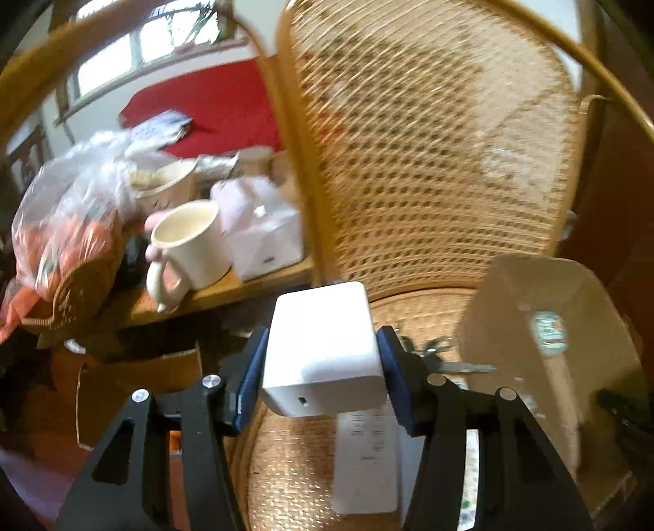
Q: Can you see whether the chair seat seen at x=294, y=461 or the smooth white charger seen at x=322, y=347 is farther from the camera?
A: It's the chair seat.
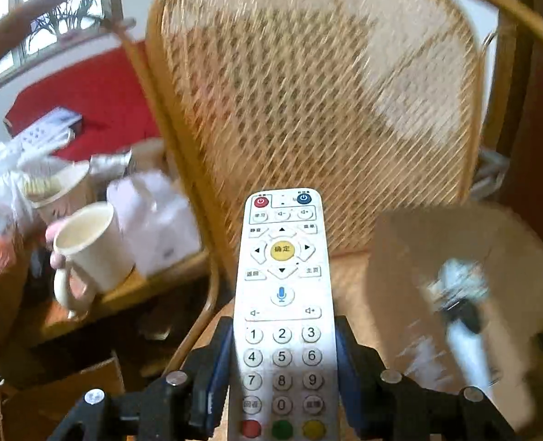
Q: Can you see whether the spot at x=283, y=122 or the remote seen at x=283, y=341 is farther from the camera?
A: It's the spot at x=283, y=122.
